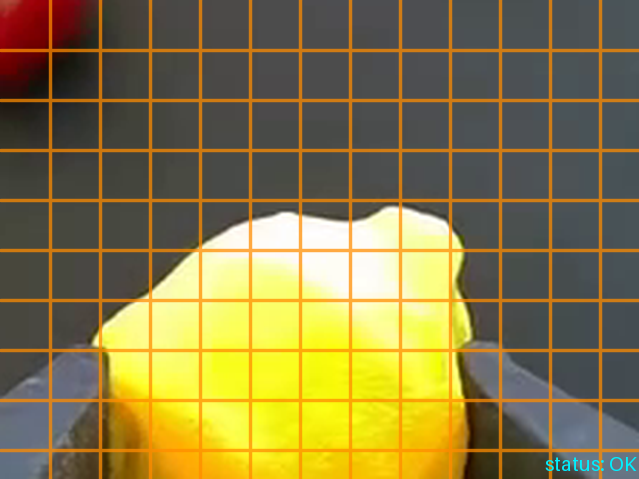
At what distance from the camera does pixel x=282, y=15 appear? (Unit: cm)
Estimated at 34.1 centimeters.

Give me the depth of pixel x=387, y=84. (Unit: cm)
Pixel x=387, y=84 sits about 33.2 centimeters away.

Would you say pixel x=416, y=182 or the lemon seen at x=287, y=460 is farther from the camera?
Pixel x=416, y=182, it's more distant.

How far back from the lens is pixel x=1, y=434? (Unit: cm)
7.8 centimeters or so.

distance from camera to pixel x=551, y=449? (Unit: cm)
Roughly 8.1 centimeters from the viewpoint.

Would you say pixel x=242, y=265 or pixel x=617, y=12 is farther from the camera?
Pixel x=617, y=12, by depth.

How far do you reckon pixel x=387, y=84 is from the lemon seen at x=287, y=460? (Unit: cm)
It comes to 25.2 centimeters.

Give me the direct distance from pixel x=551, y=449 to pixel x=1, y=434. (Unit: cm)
approx 4.7 centimeters

